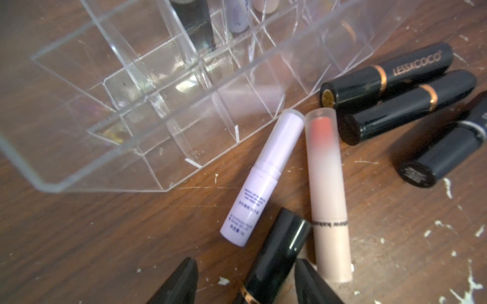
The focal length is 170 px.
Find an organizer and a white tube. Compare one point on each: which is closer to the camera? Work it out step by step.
Organizer: pixel (114, 90), depth ≈ 12.6 cm
White tube: pixel (261, 182), depth ≈ 10.0 cm
Compare the depths: 10.0 < 12.6
Answer: white tube
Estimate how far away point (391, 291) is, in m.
0.108
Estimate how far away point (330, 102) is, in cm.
11.2
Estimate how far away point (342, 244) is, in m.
0.096
